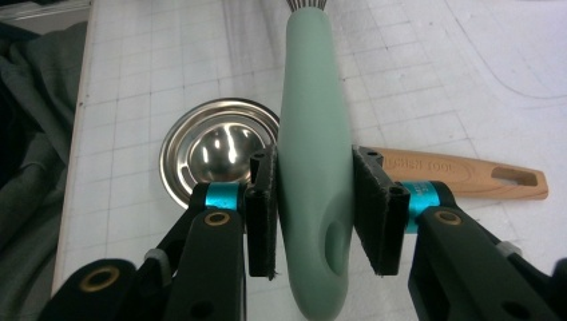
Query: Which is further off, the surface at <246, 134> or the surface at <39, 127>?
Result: surface at <39, 127>
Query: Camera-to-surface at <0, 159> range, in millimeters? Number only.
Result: 262
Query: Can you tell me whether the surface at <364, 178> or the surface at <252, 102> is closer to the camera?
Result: surface at <364, 178>
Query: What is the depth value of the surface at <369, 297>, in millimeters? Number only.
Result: 140
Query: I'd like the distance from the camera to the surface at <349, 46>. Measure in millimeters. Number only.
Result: 203
